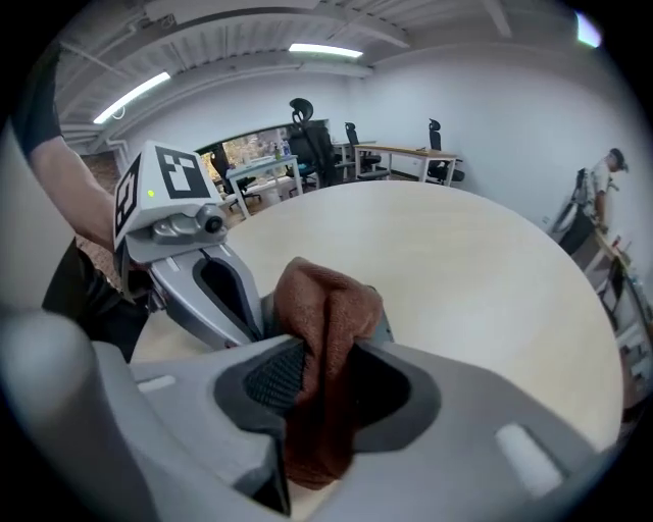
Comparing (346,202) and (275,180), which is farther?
(275,180)

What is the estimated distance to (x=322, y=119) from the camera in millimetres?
2991

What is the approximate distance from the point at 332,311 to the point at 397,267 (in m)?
0.147

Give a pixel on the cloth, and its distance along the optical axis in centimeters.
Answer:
(329, 301), 9.7 centimeters

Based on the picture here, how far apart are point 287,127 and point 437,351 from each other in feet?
14.096

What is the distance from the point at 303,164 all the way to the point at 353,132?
120.1 centimetres

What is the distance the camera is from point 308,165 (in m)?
2.401

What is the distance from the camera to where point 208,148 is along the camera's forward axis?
88.29 inches

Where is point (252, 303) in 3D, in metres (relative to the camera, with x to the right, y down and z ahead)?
(-0.068, 0.040, 0.129)

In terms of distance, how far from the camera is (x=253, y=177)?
268.4 cm

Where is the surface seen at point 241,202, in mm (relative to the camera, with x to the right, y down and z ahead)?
(-961, -643, 1518)

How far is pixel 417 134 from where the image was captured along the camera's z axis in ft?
7.194

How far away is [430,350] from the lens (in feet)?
0.401

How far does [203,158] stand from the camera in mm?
2253

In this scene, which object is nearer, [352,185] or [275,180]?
[352,185]

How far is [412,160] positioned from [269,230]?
356.8 centimetres

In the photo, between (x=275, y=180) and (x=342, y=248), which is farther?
(x=275, y=180)

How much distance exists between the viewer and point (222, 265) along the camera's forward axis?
12.8 cm
